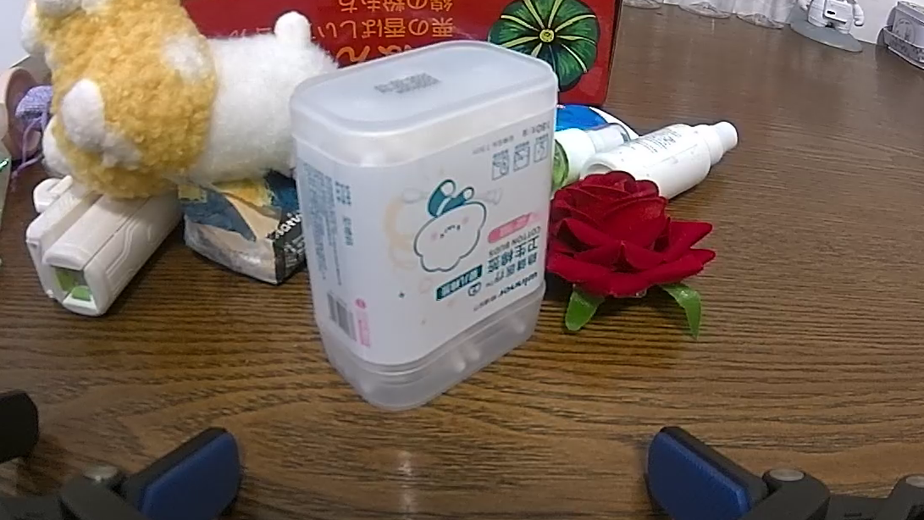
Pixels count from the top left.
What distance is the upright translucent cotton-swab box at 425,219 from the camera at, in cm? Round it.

Approximately 14cm.

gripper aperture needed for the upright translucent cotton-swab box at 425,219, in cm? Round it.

Approximately 6cm.

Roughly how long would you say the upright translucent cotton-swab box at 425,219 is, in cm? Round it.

Approximately 9cm.

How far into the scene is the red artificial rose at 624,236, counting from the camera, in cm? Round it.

Approximately 19cm.

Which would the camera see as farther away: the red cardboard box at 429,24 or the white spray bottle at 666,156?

The red cardboard box.

